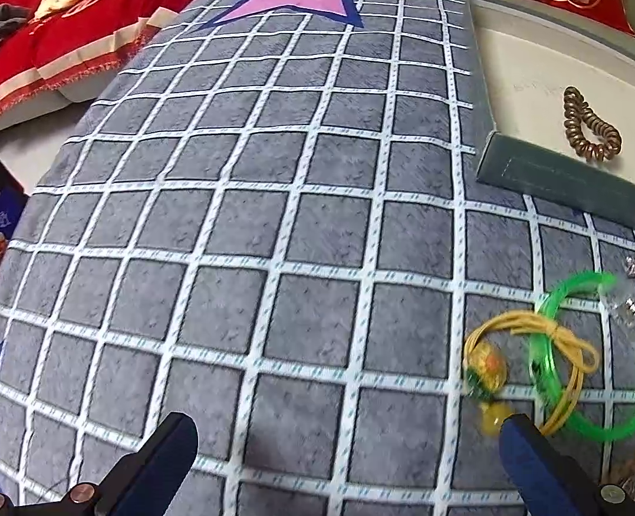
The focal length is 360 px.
how far pixel <167, 48> from pixel <377, 90>
Measure in metres. Just the number.
Answer:
0.199
Does pixel <167, 48> appear deeper in the image than pixel <554, 393>?
Answer:
yes
pixel <467, 246> vs pixel <382, 9>, which is further away
Answer:
pixel <382, 9>
Pixel <148, 233> or pixel <377, 90>: which one is nearer the camera?
Answer:
pixel <148, 233>
